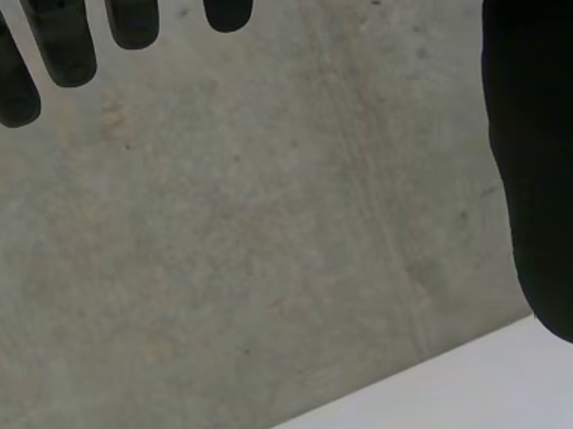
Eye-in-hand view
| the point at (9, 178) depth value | 63.5 centimetres |
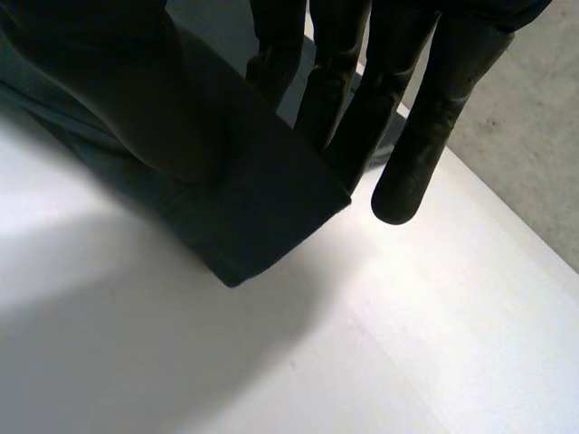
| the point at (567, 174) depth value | 55.1 centimetres |
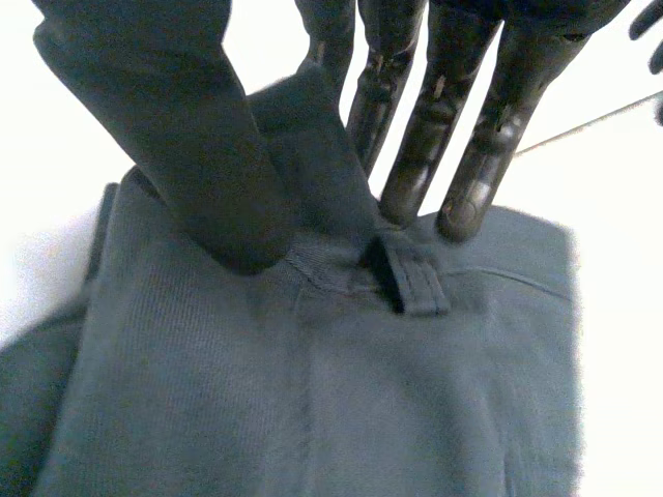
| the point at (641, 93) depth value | 71.3 centimetres |
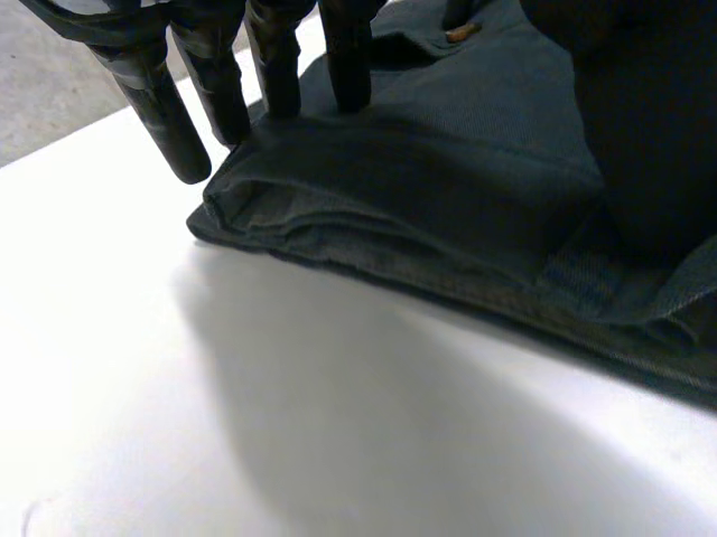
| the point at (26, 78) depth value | 47.4 centimetres |
